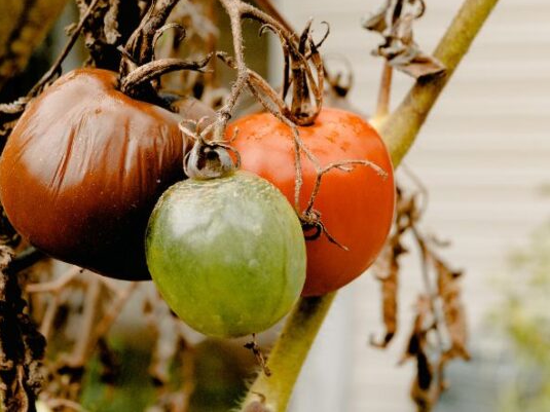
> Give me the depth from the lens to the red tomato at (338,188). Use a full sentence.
The red tomato at (338,188) is at a depth of 46.7 centimeters.
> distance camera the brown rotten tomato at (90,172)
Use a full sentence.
The camera is separated from the brown rotten tomato at (90,172) by 42.8 centimeters.
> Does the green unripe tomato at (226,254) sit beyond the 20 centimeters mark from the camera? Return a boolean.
true
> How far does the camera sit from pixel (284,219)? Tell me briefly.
Measured from the camera, pixel (284,219) is 39.9 centimeters away.
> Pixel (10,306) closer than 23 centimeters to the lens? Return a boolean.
false
